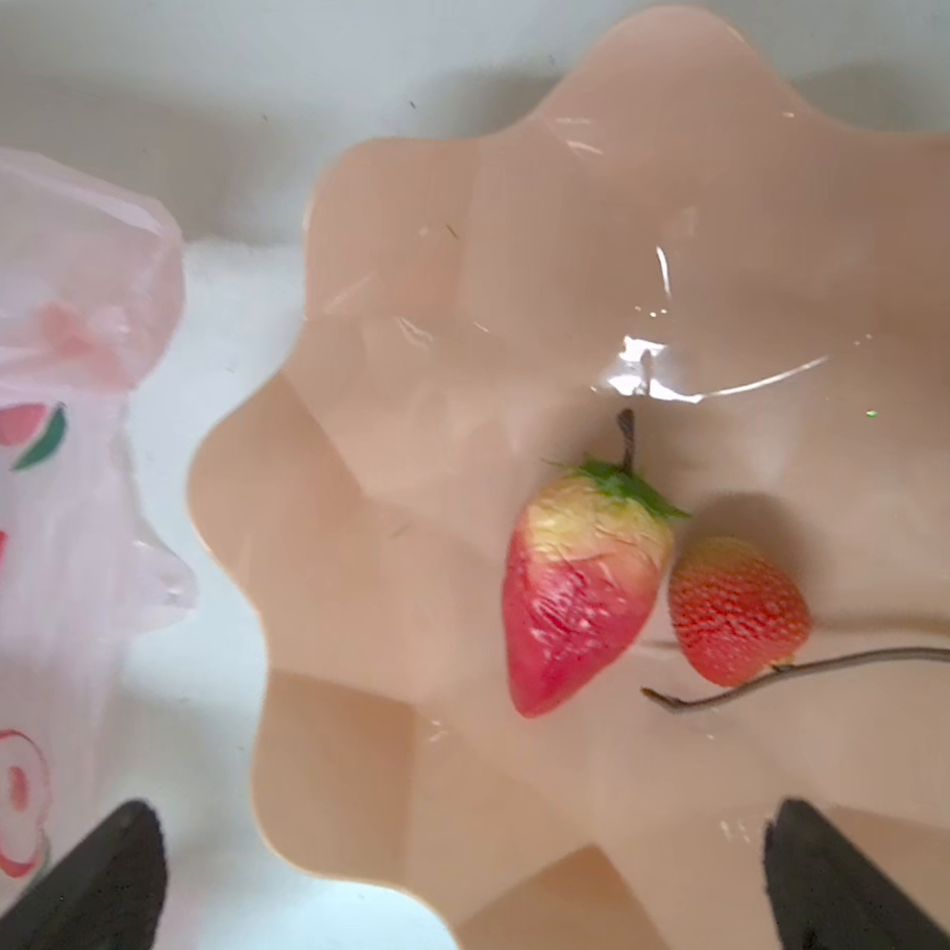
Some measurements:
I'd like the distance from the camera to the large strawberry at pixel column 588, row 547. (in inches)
8.0 in

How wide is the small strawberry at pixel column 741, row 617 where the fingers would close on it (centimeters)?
3.6 cm

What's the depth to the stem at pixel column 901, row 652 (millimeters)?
201 mm

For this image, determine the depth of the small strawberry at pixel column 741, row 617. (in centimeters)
20.2 cm

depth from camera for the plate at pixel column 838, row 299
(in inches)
8.0 in

